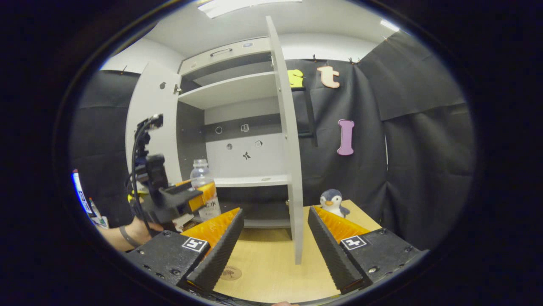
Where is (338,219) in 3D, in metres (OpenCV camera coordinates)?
(0.061, 0.066, 0.103)

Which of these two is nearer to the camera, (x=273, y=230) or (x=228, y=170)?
(x=273, y=230)

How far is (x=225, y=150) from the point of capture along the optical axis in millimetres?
767

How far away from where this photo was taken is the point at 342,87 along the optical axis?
0.810 m

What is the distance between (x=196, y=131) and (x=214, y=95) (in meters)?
0.265

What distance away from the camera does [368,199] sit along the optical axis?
0.852 metres

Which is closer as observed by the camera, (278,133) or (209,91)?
(209,91)

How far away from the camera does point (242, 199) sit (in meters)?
0.809

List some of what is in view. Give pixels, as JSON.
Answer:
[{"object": "coaster", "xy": [231, 272]}, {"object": "table", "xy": [271, 272]}]

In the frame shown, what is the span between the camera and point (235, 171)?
0.776 meters

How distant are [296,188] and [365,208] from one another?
1.091 meters

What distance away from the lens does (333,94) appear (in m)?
0.833

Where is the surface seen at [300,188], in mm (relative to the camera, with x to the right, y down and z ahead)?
(44, 56, 200)

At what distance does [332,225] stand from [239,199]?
2.621 feet

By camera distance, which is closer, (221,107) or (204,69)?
(204,69)

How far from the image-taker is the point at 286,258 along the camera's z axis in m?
0.365

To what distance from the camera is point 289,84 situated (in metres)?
0.188

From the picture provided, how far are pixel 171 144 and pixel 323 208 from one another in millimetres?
754
